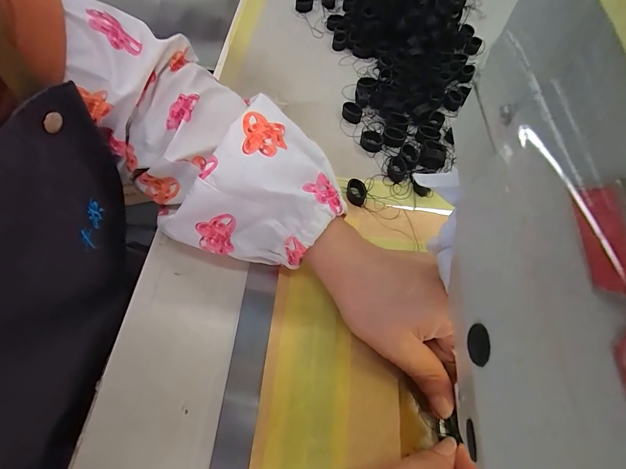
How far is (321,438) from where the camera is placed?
0.19 metres

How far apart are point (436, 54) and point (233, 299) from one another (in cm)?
31.9

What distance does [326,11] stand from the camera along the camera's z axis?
1.315ft

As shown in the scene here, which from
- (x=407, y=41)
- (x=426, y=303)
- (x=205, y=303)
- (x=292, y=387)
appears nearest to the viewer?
(x=426, y=303)

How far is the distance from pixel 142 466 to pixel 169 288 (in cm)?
10.4

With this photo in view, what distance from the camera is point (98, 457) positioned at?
19.0 centimetres

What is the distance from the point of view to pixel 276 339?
8.56 inches

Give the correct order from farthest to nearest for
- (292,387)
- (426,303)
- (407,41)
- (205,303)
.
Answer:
(407,41) > (205,303) > (292,387) > (426,303)

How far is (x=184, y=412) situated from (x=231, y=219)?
12.1 cm

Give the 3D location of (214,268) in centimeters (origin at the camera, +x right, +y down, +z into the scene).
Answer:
(-7.2, 2.5, 24.7)

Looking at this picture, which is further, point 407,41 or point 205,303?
point 407,41

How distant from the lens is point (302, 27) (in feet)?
1.27

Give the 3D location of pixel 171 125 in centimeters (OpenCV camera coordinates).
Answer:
(-9.4, -7.3, 22.3)

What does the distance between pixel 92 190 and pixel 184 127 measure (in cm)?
7.3

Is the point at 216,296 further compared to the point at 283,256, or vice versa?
the point at 216,296

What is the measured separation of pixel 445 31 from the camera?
358 millimetres

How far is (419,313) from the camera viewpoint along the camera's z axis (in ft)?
0.59

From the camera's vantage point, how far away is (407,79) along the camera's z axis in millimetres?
341

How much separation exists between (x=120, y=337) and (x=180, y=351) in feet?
0.14

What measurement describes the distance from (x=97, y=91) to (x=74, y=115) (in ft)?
0.07

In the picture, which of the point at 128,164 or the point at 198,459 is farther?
the point at 128,164

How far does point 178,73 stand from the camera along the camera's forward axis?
0.23m

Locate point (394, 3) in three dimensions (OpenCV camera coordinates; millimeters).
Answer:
(93, -264, 383)
